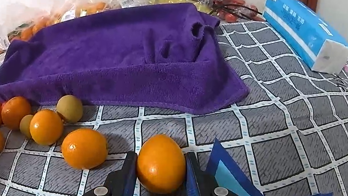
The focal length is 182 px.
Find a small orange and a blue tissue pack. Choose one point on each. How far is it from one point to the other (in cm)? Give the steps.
Small orange: pixel (161, 163), depth ~ 10.2 cm
Blue tissue pack: pixel (305, 30), depth ~ 17.1 cm
Difference across the image ~ 24.1 cm
Depth difference = 17.1 - 10.2 = 6.9 cm
Distance = sqrt(difference across the image**2 + depth difference**2) = sqrt(24.1**2 + 6.9**2) = 25.1 cm
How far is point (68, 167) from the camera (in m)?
0.13
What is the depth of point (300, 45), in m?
0.19
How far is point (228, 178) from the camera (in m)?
0.11
